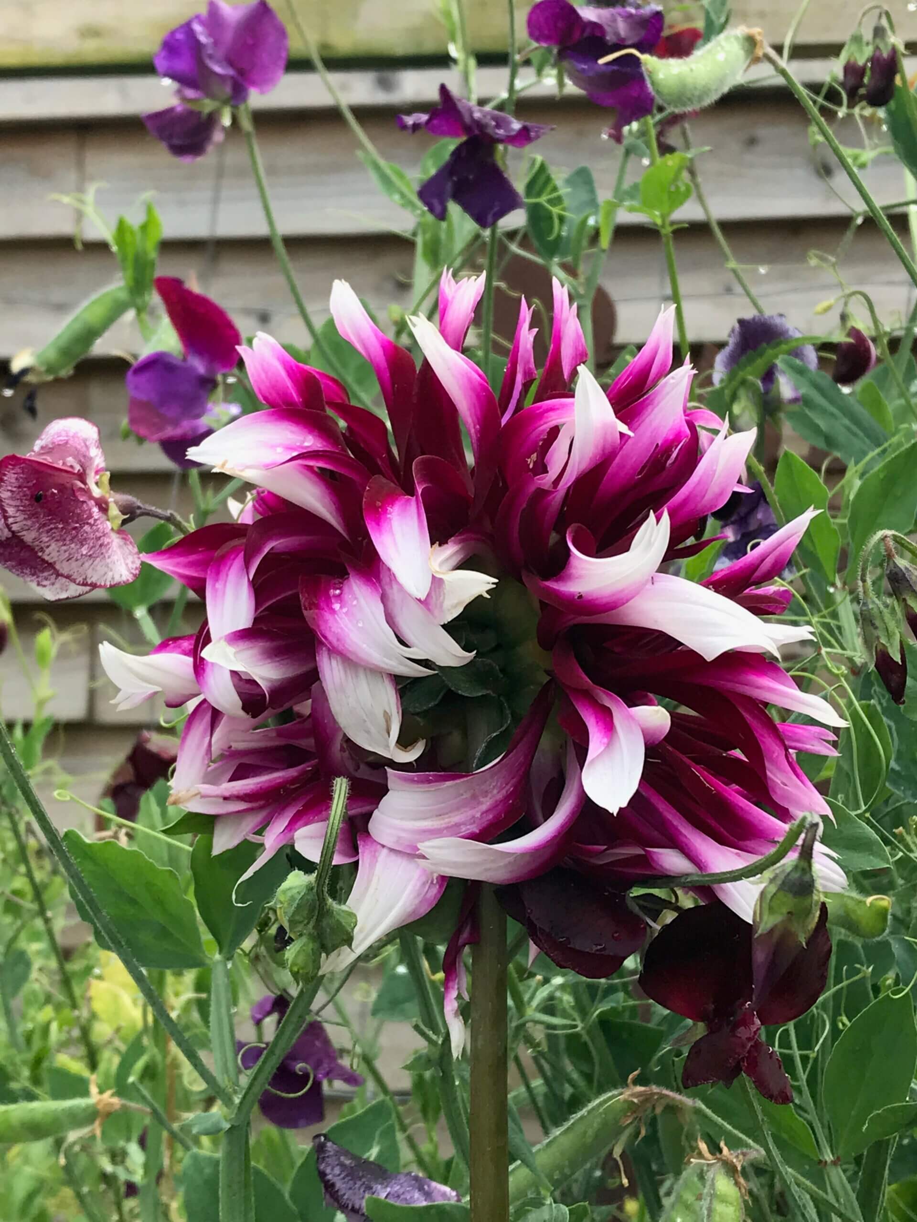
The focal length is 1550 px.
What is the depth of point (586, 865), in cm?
32.4
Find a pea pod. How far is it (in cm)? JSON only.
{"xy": [575, 1145], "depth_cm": 35.9}
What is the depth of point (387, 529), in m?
0.314
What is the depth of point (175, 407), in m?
0.651
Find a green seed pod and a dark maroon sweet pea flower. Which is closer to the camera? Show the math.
Green seed pod: pixel (703, 71), depth ≈ 48.7 cm
Dark maroon sweet pea flower: pixel (732, 994), depth ≈ 32.5 cm
Depths: 32.5 < 48.7
Closer: dark maroon sweet pea flower
